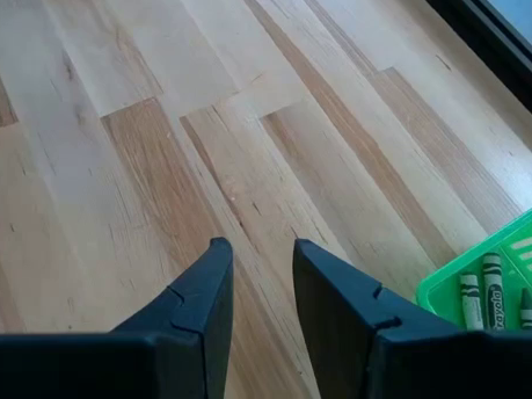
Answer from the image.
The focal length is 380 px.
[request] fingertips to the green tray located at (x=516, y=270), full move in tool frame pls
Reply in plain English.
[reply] Estimate: 156 mm right, 66 mm down and 94 mm forward.
